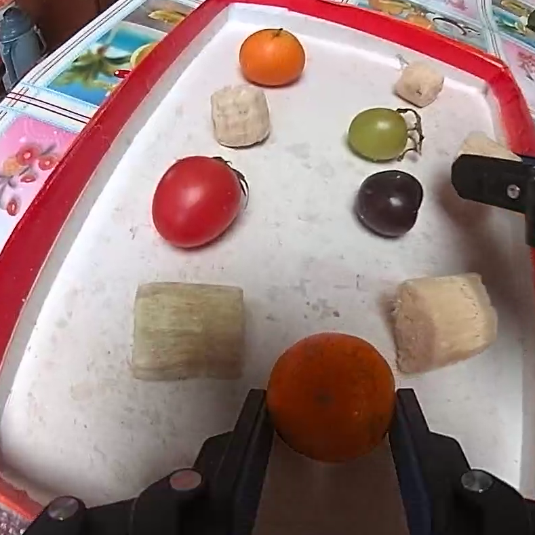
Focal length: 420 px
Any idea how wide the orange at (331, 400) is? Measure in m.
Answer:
0.034
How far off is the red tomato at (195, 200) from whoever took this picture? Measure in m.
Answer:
0.131
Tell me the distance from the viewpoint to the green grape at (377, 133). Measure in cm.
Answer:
17.6
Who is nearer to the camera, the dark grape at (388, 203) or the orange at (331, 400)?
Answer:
orange
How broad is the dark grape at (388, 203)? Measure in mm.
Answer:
25
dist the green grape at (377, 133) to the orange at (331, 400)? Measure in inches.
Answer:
4.9
